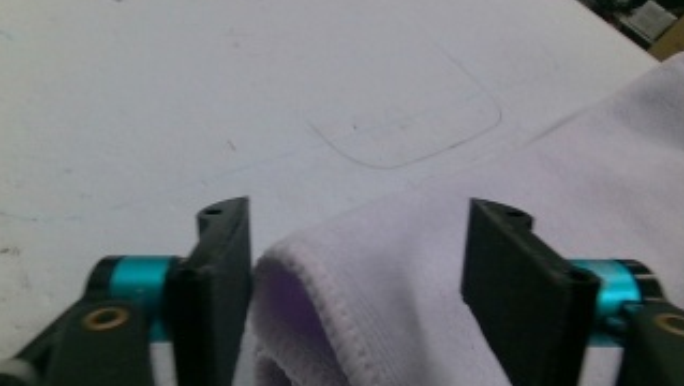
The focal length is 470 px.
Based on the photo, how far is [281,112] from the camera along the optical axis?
208 millimetres

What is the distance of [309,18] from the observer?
0.907ft

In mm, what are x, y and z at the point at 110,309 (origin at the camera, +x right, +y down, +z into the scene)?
(-33, 16, 63)

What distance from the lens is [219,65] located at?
213mm

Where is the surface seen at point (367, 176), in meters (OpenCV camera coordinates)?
(0.011, -0.007, 0.202)

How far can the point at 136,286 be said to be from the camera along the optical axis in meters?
0.07

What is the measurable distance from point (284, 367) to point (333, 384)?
0.037 feet

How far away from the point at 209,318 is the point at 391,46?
0.843 feet

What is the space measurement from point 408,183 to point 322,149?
4.1 cm

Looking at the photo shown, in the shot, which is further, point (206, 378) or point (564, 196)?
point (564, 196)

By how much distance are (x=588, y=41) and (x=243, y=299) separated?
0.49 metres

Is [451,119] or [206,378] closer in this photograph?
[206,378]

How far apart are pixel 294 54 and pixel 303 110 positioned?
0.04 meters

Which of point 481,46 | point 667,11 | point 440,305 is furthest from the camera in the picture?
point 667,11

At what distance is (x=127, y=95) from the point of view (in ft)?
0.58

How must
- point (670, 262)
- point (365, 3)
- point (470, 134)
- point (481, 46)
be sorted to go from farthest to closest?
1. point (481, 46)
2. point (365, 3)
3. point (470, 134)
4. point (670, 262)

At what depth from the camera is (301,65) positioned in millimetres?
240

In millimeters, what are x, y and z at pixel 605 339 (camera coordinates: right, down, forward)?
(41, 23, 73)

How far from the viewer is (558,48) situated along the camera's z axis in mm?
420

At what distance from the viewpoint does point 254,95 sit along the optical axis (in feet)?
0.68

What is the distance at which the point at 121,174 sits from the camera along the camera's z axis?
15.2cm

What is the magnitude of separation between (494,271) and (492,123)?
207 mm

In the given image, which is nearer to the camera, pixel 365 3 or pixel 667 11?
pixel 365 3
